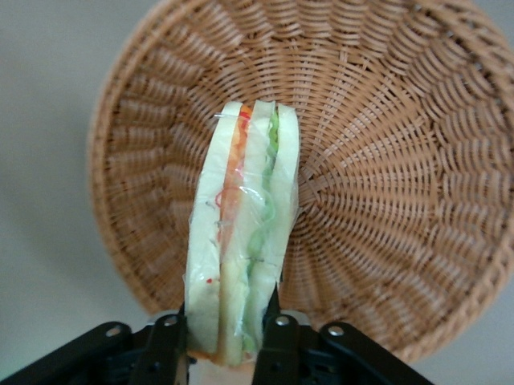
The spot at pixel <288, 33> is 1.9 cm above the work surface.
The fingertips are 11.4 cm off the work surface.
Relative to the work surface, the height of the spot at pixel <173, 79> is 3.0 cm.
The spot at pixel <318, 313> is 1.8 cm above the work surface.
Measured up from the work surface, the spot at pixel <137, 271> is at 5.4 cm.
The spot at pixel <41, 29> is 0.0 cm above the work surface.
